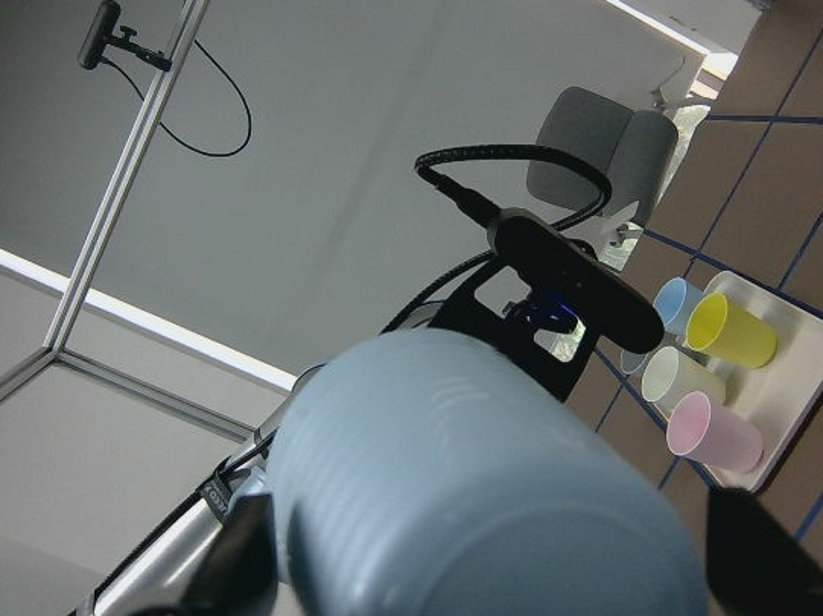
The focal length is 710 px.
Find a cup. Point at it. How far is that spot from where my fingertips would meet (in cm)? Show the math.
Where the fingertips would meet: pixel (487, 507), depth: about 16.0 cm
Cup: pixel (708, 434), depth: about 77.0 cm
Forward = object depth - fingertip depth = 77.0 - 16.0 = 61.0 cm
Right of the fingertips: about 28.5 cm
Down from the fingertips: about 14.0 cm
Total distance = sqrt(forward^2 + right^2 + down^2) = sqrt(61.0^2 + 28.5^2 + 14.0^2) = 68.8 cm
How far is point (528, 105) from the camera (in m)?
2.34
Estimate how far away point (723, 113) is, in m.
1.27
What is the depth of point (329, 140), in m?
2.33
